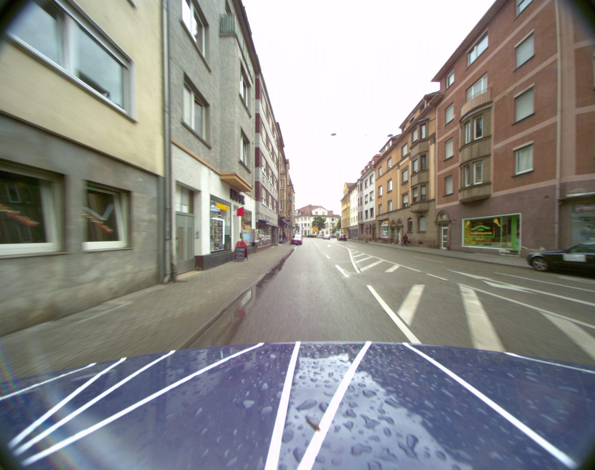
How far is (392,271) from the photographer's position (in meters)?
9.20

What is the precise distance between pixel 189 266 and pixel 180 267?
69 cm

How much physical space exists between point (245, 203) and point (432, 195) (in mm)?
18773

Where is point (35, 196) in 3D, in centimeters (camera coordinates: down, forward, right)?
(-70, 356, -448)

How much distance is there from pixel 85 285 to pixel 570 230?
1814 cm

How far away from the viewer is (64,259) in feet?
12.1

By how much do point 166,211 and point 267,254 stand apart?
10.5 m

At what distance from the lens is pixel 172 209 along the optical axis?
644 centimetres

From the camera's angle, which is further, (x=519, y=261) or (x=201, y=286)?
(x=519, y=261)

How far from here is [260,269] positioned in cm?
962

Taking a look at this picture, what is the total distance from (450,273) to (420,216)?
53.8 feet

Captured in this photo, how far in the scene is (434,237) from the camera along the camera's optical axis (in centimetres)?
2100

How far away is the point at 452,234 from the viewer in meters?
18.4

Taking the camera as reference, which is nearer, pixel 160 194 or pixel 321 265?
pixel 160 194

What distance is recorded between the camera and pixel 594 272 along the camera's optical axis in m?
7.23

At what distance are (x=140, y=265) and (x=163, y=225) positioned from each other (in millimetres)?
1244

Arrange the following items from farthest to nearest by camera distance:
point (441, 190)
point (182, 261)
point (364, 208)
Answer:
point (364, 208) → point (441, 190) → point (182, 261)

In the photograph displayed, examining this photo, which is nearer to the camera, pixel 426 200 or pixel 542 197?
pixel 542 197

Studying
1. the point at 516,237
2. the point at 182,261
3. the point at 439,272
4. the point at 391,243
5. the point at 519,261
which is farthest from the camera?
the point at 391,243

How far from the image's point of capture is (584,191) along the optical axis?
9.93 meters

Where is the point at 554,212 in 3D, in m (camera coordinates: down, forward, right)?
(-1.26, 10.80, 13.22)

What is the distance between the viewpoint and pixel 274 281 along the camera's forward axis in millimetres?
7564

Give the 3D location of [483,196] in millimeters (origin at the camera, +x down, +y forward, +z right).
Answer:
(-2903, 14757, 13081)
